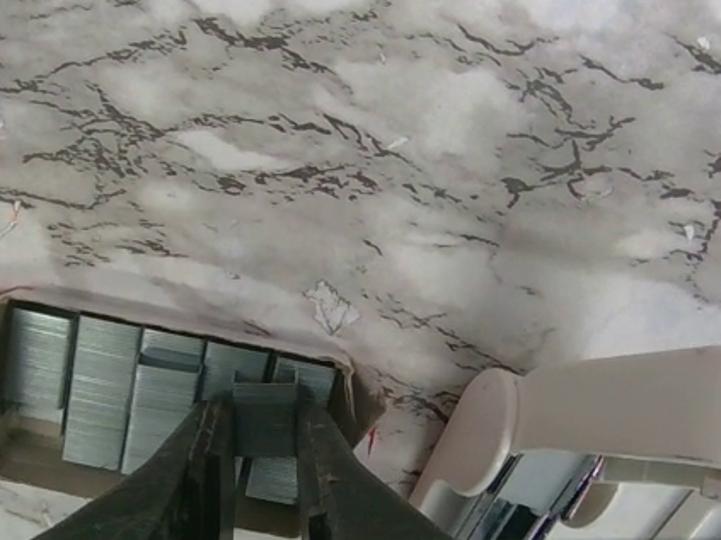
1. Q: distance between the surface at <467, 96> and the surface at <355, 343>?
0.053 meters.
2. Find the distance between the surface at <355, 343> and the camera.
0.154 meters.
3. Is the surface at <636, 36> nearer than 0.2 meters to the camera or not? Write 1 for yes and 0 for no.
1
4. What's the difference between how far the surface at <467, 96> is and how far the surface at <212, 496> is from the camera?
0.034 meters.
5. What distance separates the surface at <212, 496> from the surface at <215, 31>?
0.080 meters.
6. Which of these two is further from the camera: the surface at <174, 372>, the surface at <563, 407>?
The surface at <174, 372>.
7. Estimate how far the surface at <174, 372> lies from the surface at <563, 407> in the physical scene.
0.073 meters.
